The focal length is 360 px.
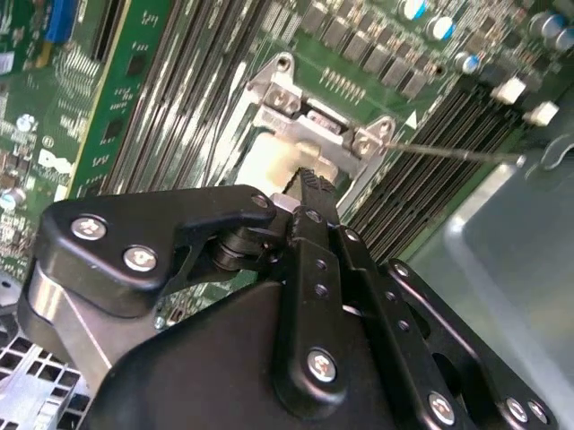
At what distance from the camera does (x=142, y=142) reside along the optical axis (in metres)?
0.169

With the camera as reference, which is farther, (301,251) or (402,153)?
(402,153)

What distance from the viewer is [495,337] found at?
14.4cm

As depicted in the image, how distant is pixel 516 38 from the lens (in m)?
0.150

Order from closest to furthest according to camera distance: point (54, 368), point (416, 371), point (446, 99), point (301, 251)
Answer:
point (416, 371) → point (301, 251) → point (446, 99) → point (54, 368)

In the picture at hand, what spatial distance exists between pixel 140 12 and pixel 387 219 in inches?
5.78

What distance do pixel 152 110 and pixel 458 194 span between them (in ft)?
0.524

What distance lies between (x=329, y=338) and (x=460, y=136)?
0.458ft

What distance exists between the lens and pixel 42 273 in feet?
0.218

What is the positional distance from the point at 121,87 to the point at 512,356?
0.603ft

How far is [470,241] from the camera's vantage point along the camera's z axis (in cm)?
18.1

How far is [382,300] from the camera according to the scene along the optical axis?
0.296 ft

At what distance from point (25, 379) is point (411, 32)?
306 millimetres

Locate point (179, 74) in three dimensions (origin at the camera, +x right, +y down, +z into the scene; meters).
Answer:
(-0.046, -0.060, 0.154)

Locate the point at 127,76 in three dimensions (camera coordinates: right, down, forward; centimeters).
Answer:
(-6.1, -5.3, 13.7)

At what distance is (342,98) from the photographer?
0.162 m

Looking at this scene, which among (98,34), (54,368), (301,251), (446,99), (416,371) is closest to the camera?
(416,371)

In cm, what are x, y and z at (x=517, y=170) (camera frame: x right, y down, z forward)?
(11.5, -2.1, 17.4)

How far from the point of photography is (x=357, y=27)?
14.5cm

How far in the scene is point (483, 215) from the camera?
0.181 metres

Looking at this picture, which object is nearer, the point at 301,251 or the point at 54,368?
the point at 301,251

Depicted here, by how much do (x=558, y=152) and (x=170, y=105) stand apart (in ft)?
0.565

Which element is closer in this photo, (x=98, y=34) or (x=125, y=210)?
(x=125, y=210)
